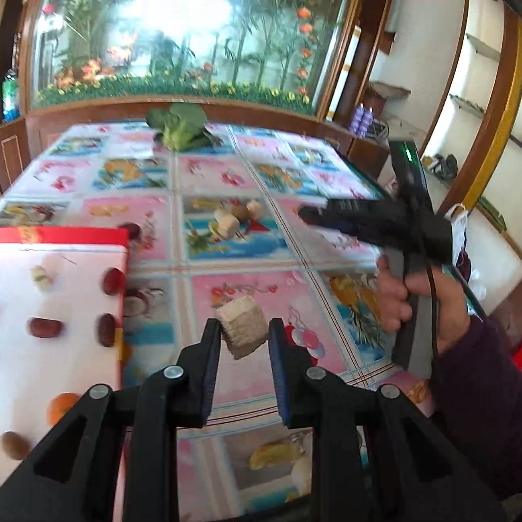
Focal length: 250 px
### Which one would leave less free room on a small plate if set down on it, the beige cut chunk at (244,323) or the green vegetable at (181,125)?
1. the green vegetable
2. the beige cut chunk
1. the green vegetable

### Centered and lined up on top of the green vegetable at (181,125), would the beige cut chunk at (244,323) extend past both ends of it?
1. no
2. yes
1. no

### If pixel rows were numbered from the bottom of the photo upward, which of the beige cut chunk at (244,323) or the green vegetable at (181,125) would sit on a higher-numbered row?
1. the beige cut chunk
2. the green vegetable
2. the green vegetable

